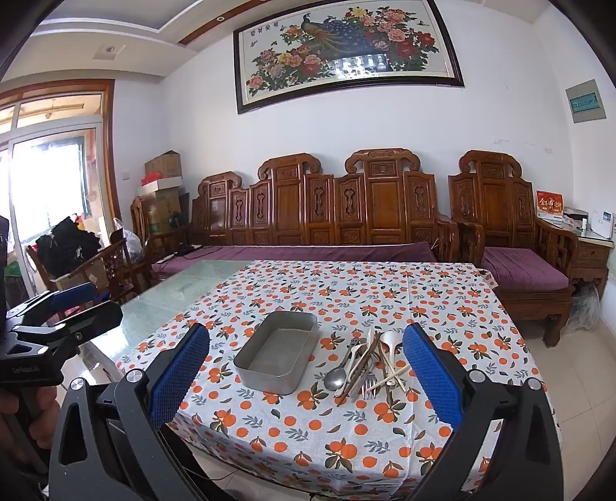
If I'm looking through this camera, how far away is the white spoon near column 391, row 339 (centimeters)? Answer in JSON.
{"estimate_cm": 47}
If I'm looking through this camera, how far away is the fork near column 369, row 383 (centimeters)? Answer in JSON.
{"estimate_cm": 39}
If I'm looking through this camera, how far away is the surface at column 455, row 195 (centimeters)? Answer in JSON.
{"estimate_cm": 131}
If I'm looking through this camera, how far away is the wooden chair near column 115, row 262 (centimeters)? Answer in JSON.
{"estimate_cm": 109}
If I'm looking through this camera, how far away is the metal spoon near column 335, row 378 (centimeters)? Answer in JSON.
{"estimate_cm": 41}
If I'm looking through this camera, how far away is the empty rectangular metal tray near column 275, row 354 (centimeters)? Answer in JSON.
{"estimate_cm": 49}
